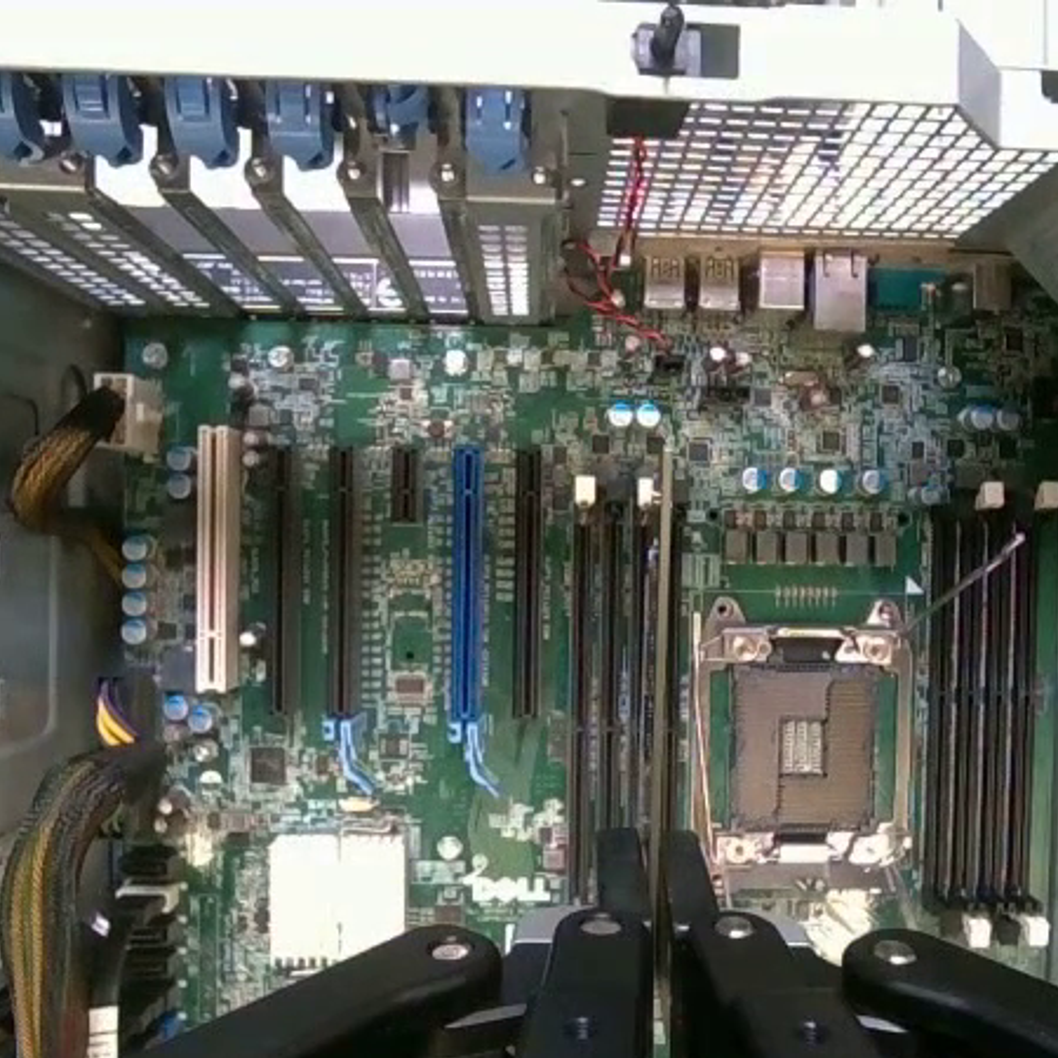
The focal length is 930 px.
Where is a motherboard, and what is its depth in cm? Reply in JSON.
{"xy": [480, 598], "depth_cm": 31.3}
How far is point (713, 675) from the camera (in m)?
0.320
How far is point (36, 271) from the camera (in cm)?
25.9
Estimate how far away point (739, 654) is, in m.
0.315
